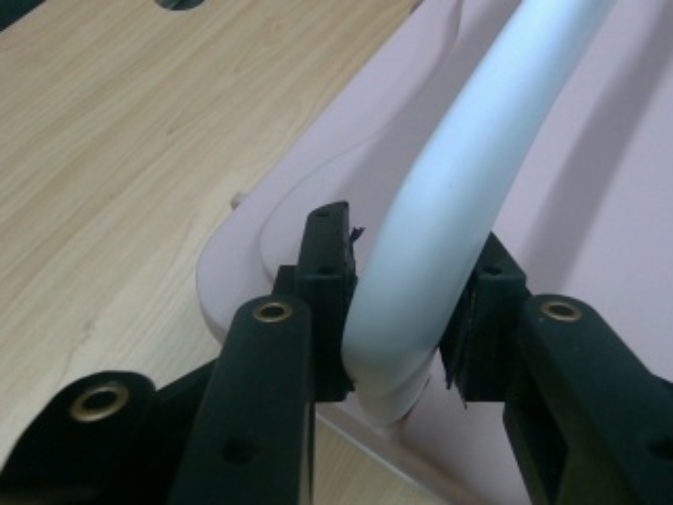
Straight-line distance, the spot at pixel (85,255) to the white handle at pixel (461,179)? about 298 mm
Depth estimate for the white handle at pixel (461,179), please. about 75 mm
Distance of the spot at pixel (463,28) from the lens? about 223 mm
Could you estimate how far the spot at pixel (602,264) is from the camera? about 174 mm
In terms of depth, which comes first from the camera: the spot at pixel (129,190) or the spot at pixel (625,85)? the spot at pixel (625,85)
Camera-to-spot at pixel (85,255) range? about 308 mm
